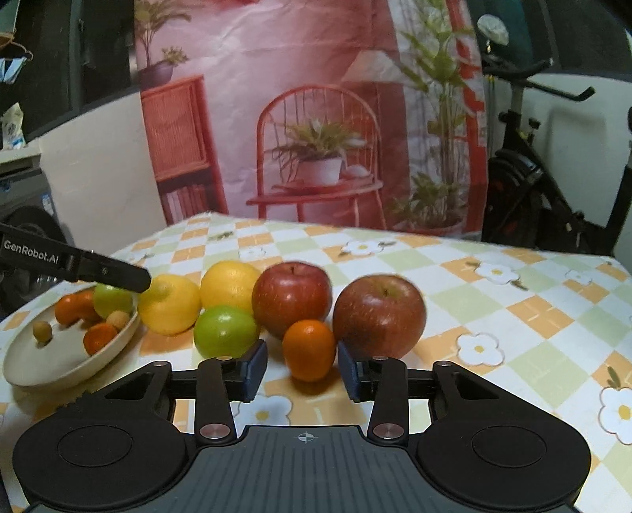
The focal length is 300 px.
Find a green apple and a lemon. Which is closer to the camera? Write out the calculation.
Green apple: pixel (224, 330), depth ≈ 20.0 cm
Lemon: pixel (170, 307), depth ≈ 23.5 cm
Compare the depths: 20.0 < 23.5
Closer: green apple
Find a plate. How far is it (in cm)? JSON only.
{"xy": [58, 366], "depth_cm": 21.5}
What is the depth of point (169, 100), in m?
0.709
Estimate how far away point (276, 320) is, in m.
0.204
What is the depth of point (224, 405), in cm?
7.0
